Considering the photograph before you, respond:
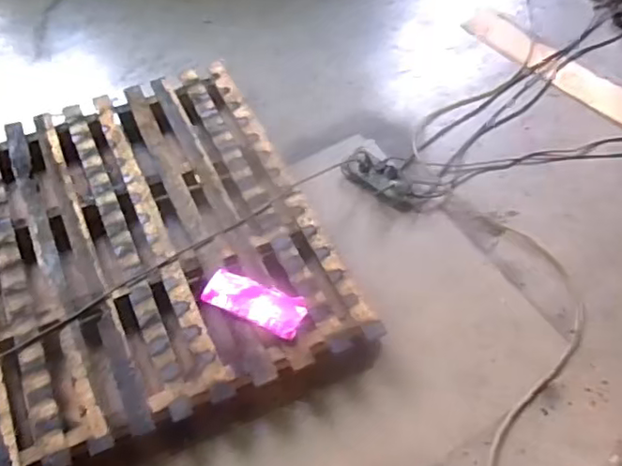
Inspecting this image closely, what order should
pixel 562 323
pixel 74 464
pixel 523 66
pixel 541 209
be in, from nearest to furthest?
pixel 74 464, pixel 562 323, pixel 541 209, pixel 523 66

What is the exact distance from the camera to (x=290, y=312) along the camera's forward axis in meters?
1.594

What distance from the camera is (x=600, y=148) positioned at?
2090 millimetres

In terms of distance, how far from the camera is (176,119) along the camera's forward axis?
81.68 inches

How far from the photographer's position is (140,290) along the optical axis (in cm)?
165.8

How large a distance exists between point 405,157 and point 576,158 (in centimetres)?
52.6

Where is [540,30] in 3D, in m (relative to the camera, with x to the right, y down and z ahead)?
(0.952, -0.839, 2.634)

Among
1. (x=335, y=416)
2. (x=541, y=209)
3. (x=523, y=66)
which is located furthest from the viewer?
(x=523, y=66)

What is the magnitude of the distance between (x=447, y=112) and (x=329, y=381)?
1.120 meters

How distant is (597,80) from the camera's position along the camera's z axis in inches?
91.02

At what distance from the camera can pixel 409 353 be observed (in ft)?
5.272

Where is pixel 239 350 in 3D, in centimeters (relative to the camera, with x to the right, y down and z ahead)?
(-18.6, 30.5, 156.1)

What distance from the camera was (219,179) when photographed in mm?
1921

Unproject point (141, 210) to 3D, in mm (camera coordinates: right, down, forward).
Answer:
(-519, -69, 1837)

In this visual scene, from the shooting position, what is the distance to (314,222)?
1.786m

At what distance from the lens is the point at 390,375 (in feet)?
5.184

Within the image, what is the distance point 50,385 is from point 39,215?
1.881ft

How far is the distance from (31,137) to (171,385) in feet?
3.577

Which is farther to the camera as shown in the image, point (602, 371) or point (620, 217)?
point (620, 217)

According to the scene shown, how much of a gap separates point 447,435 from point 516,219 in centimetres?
72.5

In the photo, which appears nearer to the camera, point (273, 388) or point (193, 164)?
point (273, 388)

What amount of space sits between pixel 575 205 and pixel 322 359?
3.096ft
